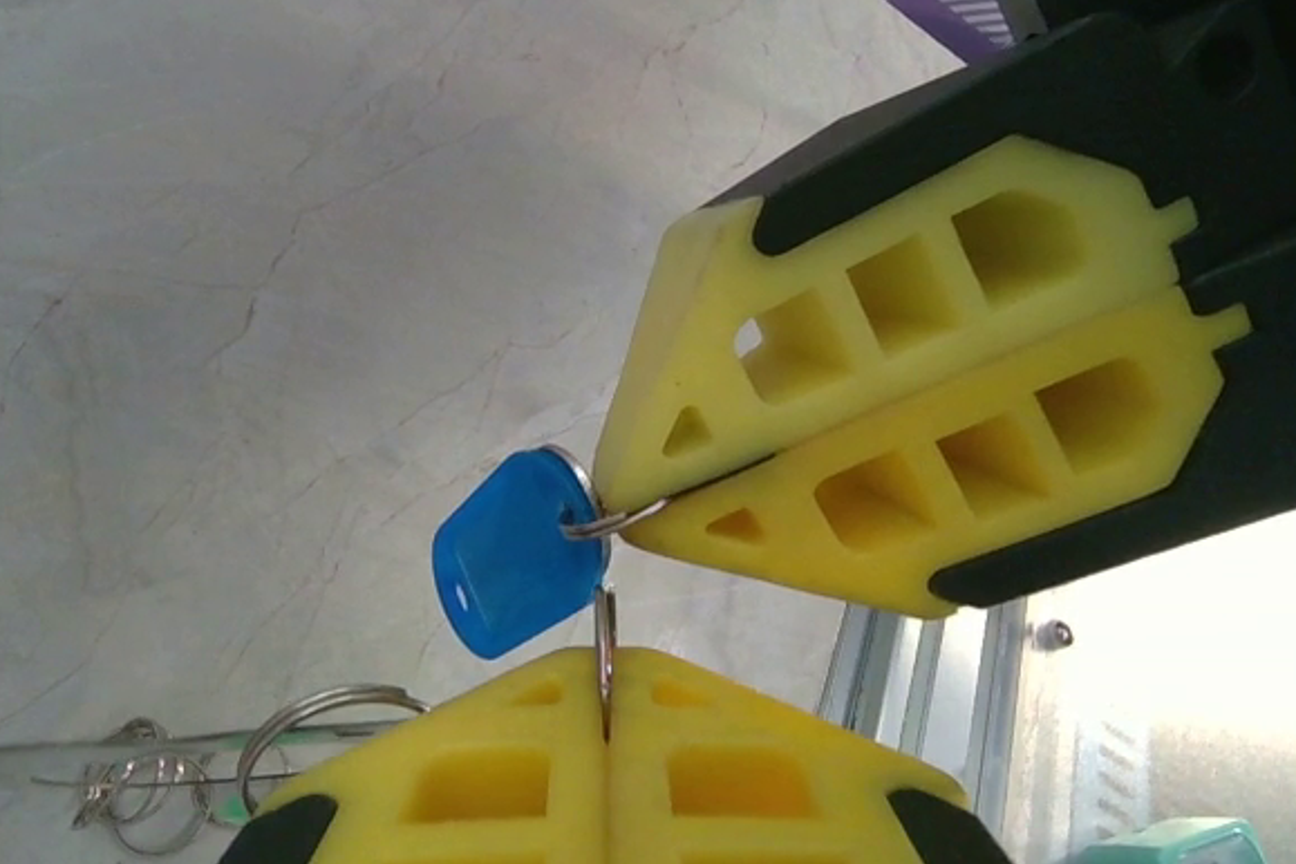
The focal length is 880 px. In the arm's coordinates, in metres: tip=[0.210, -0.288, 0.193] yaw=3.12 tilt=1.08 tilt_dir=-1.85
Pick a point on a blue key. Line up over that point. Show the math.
Blue key: pixel (513, 560)
Spot straight below the gripper: (323, 829)
Offset right in the image ≈ -0.009 m (measured parallel to the ground, though from here the point appears right of the landing spot)
Offset up in the image ≈ 0.016 m
Image right, in the arm's axes = (cos(yaw), sin(yaw)) = (cos(3.12), sin(3.12)) = (-1.000, 0.022)
Image up, in the arm's axes = (-sin(yaw), cos(yaw)) = (-0.022, -1.000)
Move = offset right * image right + offset up * image up = -0.009 * (-1.000, 0.022) + 0.016 * (-0.022, -1.000) = (0.009, -0.016) m
New position = tip + move = (0.210, -0.288) + (0.009, -0.016) = (0.219, -0.304) m
Distance to move = sqrt(0.009^2 + (-0.016)^2) = 0.018 m
Already lined up (within 0.02 m)? 0.018 < 0.02, so yes
